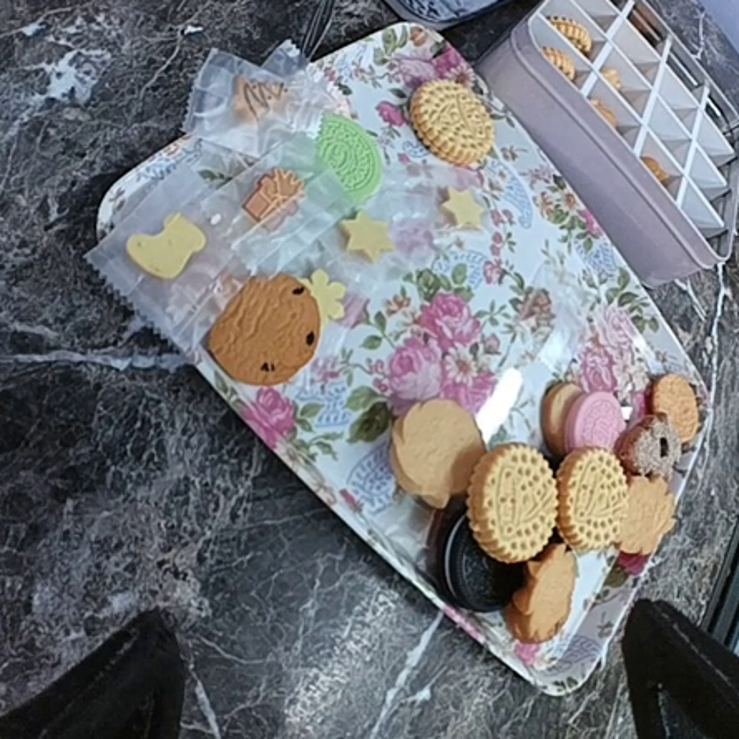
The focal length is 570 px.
Turn this picture upside down. Is the round tan cookie at (x=512, y=502) then on the right or left of the green round cookie at (x=349, y=150)?
left
To slide the green round cookie at (x=349, y=150) until it touches the round tan cookie at (x=512, y=502), which way, left or right, must the green round cookie at (x=349, y=150) be pushed as seen in the image?
right
